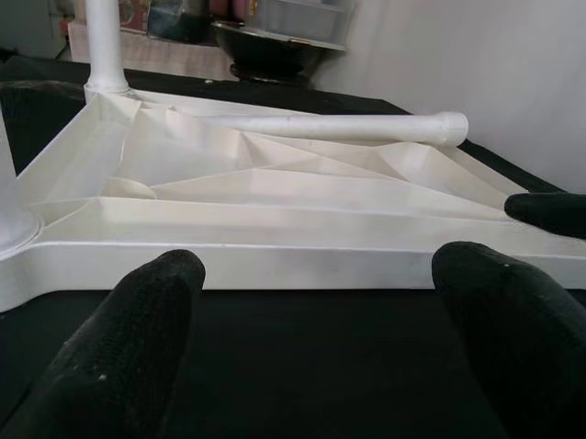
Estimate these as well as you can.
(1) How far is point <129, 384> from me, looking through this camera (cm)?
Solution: 5.9 cm from the camera.
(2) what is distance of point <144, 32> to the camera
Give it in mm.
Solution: Maybe 1135 mm.
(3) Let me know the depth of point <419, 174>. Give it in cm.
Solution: Roughly 49.8 cm from the viewpoint.
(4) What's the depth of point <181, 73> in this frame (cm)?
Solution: Roughly 117.8 cm from the viewpoint.
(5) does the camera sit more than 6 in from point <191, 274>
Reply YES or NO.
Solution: NO
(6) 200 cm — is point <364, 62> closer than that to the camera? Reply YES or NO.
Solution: YES
